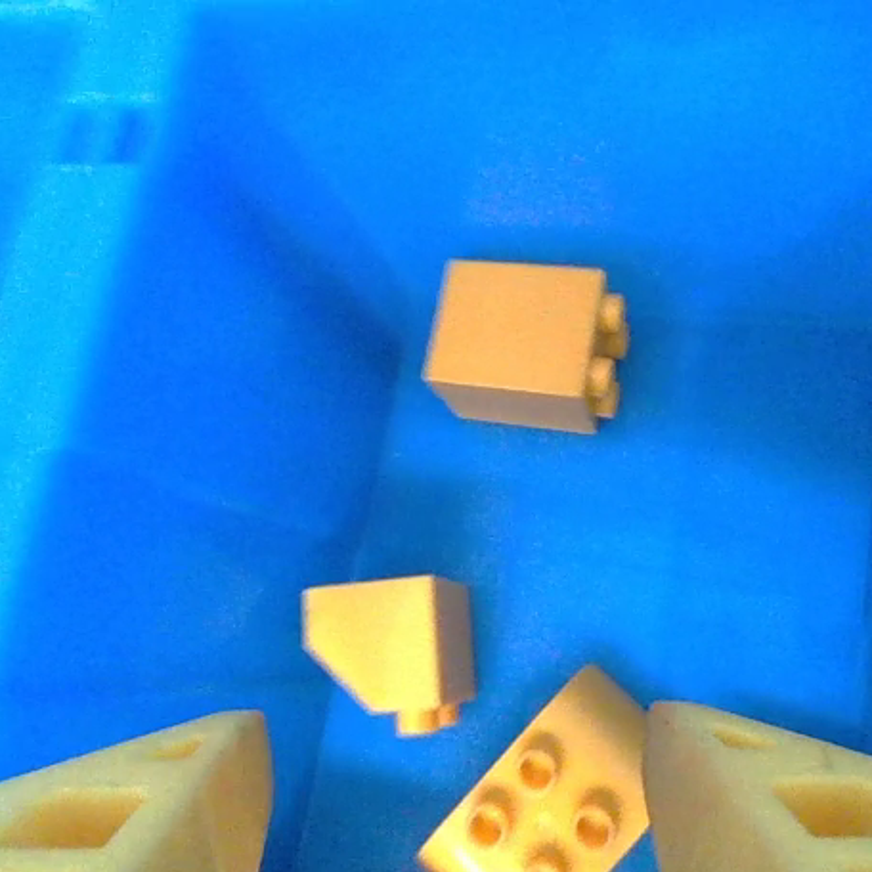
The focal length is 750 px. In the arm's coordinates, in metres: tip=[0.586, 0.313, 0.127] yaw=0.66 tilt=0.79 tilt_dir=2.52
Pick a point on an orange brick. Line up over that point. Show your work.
Orange brick: at (545, 811)
Where the gripper would land: (556, 720)
Gap right in the picture ~ -0.003 m
Gap up in the picture ~ -0.019 m
Picture right, in the arm's axes = (cos(yaw), sin(yaw)) = (cos(0.66), sin(0.66)) = (0.790, 0.613)
Picture up, in the arm's axes = (-sin(yaw), cos(yaw)) = (-0.613, 0.790)
Move = gap right * picture right + gap up * picture up = -0.003 * (0.790, 0.613) + (-0.019) * (-0.613, 0.790) = (0.009, -0.017) m
Target = tip + move = (0.586, 0.313) + (0.009, -0.017) = (0.595, 0.296) m
Distance to move = sqrt(0.009**2 + (-0.017)**2) = 0.019 m
Already lined up (within 0.02 m)? 0.019 < 0.02, so yes
